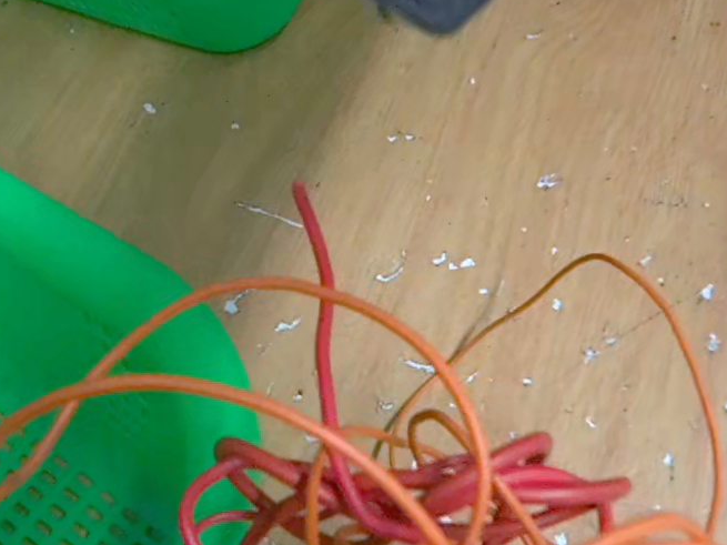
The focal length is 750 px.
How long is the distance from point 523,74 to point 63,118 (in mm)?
211

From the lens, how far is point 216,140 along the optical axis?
12.92 inches

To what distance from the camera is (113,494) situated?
0.250 meters

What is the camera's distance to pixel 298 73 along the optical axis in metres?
0.342

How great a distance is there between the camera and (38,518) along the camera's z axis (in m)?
0.248

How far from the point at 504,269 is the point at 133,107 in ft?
0.605

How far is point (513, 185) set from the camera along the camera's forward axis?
30.2 centimetres

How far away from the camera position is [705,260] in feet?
0.914

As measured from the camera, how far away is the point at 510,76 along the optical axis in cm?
32.8

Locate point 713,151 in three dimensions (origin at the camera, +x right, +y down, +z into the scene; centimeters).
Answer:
(13.4, -4.4, 30.0)

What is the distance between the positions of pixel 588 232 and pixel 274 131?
0.137 metres

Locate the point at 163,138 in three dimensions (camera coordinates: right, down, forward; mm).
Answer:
(-91, -56, 332)

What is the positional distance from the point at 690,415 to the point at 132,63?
27.9 centimetres

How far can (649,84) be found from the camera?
1.043ft

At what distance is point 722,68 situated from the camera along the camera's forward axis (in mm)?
318

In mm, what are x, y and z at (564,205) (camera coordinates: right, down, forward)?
(77, -24, 295)
